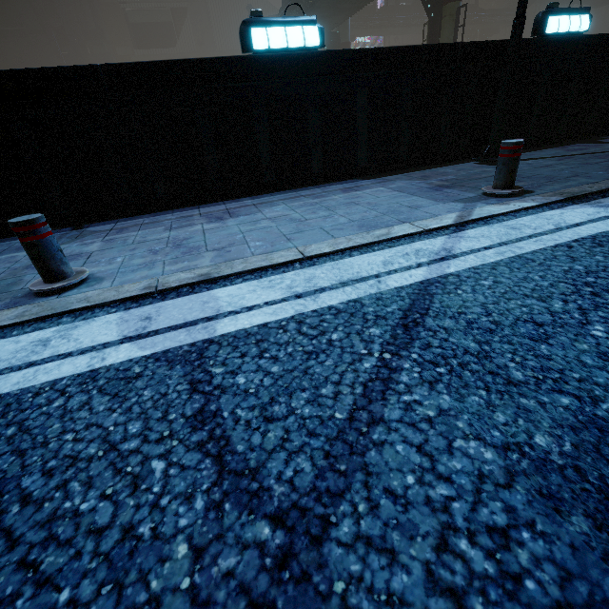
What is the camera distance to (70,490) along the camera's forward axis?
1078mm

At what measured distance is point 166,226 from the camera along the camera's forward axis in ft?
13.7

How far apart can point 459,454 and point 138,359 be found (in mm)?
1605

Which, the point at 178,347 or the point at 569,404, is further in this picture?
the point at 178,347

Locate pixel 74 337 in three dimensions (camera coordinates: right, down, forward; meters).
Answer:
(-1.48, 0.21, 1.96)

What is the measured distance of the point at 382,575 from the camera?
795 mm

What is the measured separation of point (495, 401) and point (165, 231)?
13.1 ft

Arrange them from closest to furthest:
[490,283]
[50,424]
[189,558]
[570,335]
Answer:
[189,558] → [50,424] → [570,335] → [490,283]

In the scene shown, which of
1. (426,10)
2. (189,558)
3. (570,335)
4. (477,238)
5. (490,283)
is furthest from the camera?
(426,10)

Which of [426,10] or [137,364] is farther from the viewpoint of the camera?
[426,10]

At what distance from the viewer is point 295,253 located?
2.77m

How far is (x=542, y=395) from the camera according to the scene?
1221 millimetres

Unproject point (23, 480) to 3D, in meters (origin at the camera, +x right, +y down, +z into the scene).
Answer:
(-1.05, 0.65, 1.13)

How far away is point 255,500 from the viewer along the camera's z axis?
99 cm

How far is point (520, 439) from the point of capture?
3.52 feet

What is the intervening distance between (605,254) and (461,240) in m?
0.95

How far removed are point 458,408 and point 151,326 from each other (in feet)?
5.88

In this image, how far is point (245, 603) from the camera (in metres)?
0.77

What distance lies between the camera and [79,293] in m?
2.54

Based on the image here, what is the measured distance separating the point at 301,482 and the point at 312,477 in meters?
0.04

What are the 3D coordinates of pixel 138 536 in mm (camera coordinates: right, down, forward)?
(-508, 709, 932)

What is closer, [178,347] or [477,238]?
[178,347]

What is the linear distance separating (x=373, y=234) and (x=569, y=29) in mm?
7281
